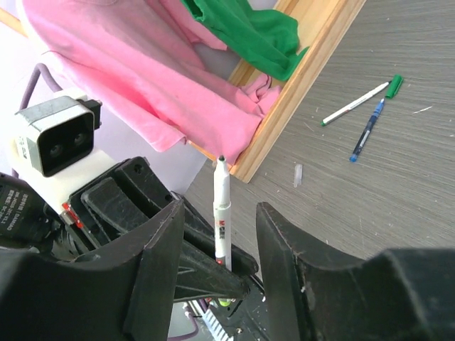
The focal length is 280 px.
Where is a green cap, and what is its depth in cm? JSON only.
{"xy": [395, 84], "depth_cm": 45.7}
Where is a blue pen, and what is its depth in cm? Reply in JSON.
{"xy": [373, 118], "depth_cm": 46.3}
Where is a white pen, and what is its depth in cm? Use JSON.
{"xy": [377, 90], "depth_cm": 47.8}
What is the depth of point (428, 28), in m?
0.467
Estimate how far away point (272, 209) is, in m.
0.128
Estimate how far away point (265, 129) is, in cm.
58.2
